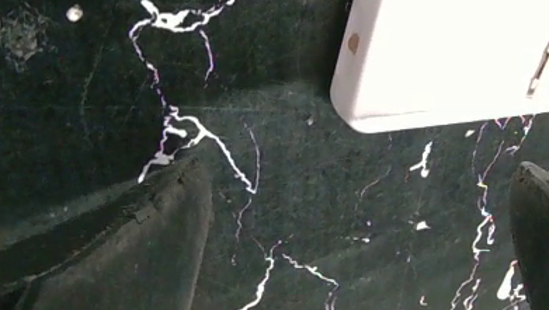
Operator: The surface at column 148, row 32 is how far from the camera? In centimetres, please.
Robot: 13.6
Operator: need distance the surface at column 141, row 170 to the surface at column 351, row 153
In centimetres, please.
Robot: 6.4
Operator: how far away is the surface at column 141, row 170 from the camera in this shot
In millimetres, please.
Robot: 159
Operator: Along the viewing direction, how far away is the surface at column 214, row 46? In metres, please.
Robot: 0.145
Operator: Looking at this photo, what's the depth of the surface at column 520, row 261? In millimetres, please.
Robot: 134
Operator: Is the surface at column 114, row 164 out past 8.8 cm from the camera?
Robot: Yep
